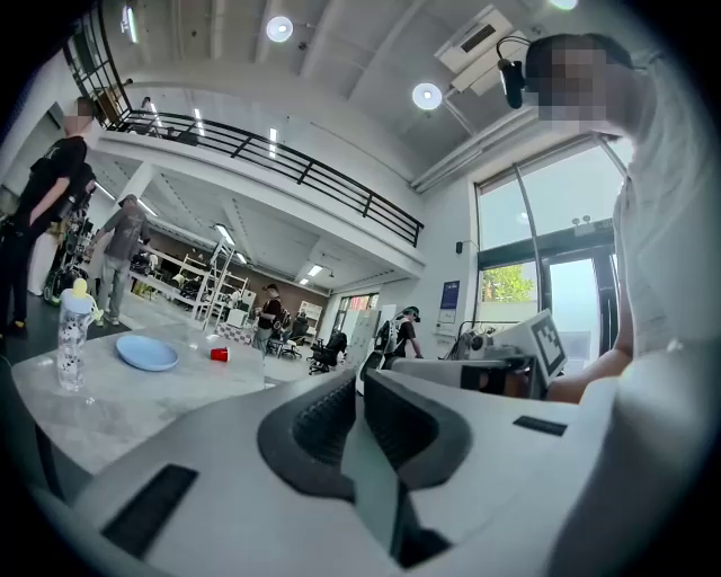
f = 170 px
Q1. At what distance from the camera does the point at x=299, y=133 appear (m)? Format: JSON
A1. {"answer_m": 2.72}

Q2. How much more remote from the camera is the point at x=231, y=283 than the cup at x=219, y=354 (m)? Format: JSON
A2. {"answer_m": 4.25}

